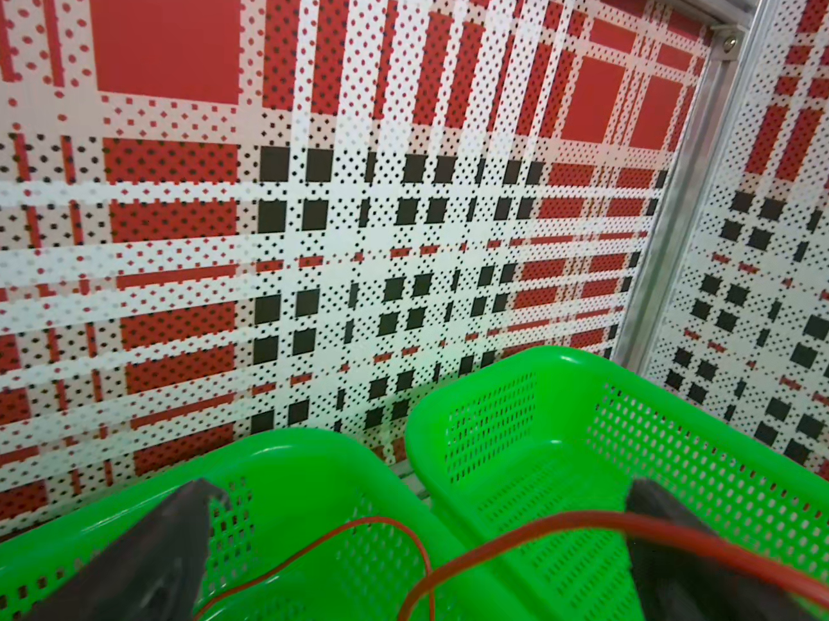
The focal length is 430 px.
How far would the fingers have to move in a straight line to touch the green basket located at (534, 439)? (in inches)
16.0in from the fingertips.

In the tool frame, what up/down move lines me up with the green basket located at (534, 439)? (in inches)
Shift 10.9in down.

